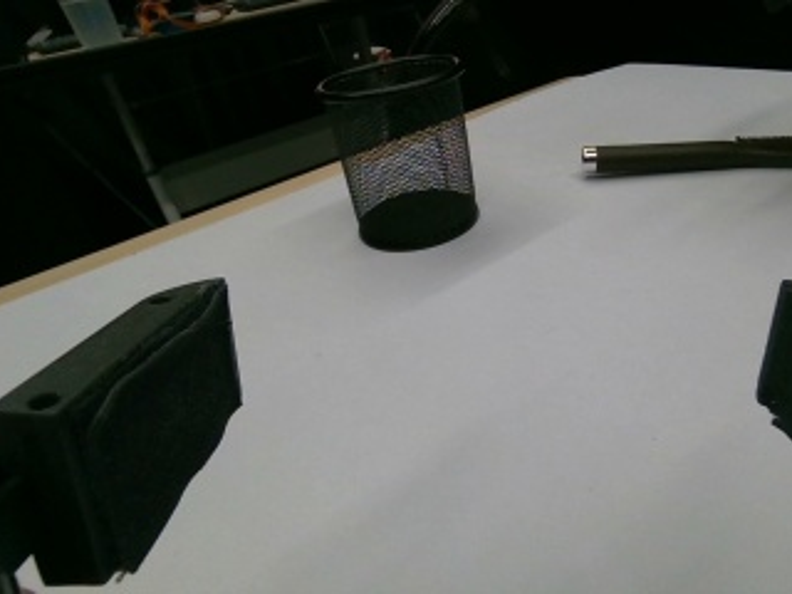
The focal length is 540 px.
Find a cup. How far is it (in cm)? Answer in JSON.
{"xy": [392, 100], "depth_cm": 29.6}
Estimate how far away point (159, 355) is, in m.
0.070
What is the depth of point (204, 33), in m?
0.976
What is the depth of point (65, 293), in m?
0.362
